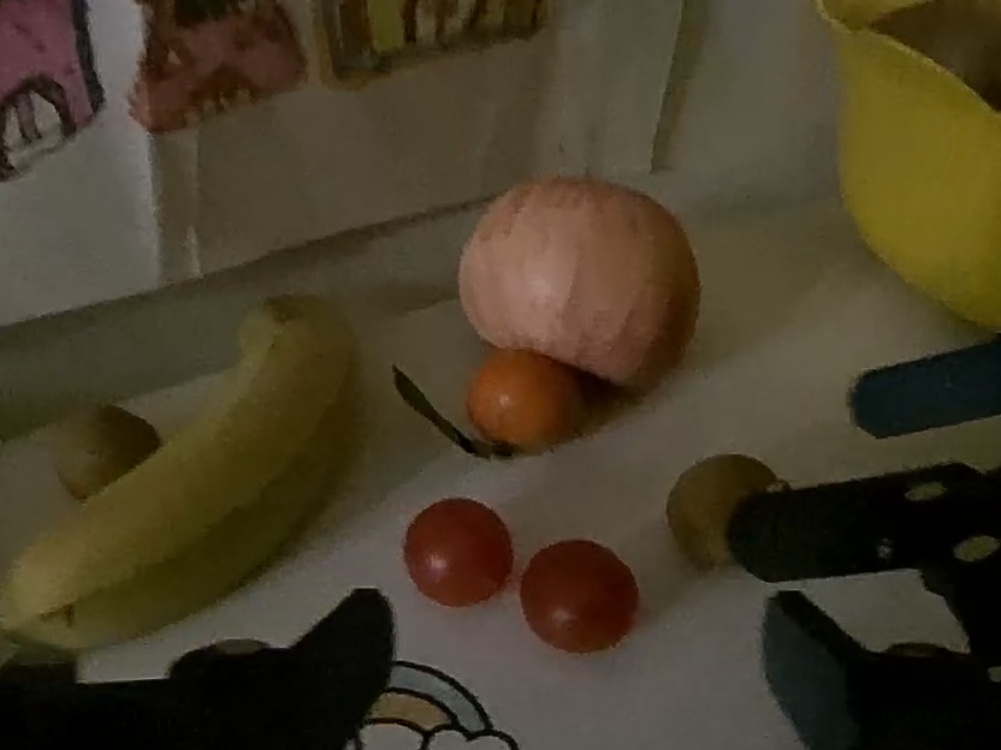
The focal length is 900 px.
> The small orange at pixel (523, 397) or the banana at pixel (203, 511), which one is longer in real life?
the banana
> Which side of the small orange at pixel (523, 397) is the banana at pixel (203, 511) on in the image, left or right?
left
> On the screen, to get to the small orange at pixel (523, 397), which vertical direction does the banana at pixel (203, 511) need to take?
up
